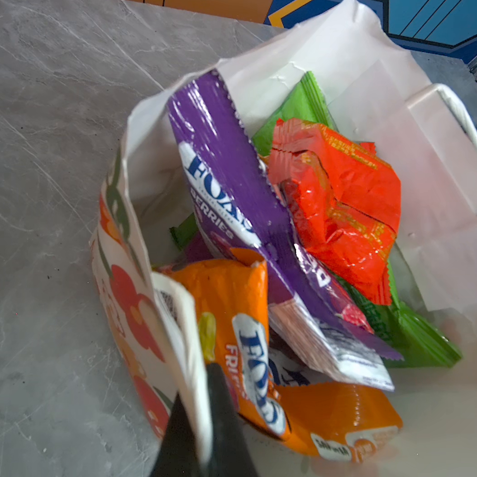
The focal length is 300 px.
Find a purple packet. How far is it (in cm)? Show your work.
Pixel: (242, 217)
Edge pixels: (172, 96), (357, 383)
Apparent size = √((357 − 172)² + (383 − 96)²) = 341 px
True size ≈ 12.0 cm
Distance from the camera = focal length × true size / apparent size = 300 × 12.0 / 341 = 10.6 cm
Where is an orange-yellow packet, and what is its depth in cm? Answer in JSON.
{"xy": [357, 421], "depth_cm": 13.0}
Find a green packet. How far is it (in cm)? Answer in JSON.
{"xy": [402, 328], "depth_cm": 16.0}
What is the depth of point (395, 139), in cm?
16.8
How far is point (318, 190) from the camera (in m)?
0.136
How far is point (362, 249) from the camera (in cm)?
14.9
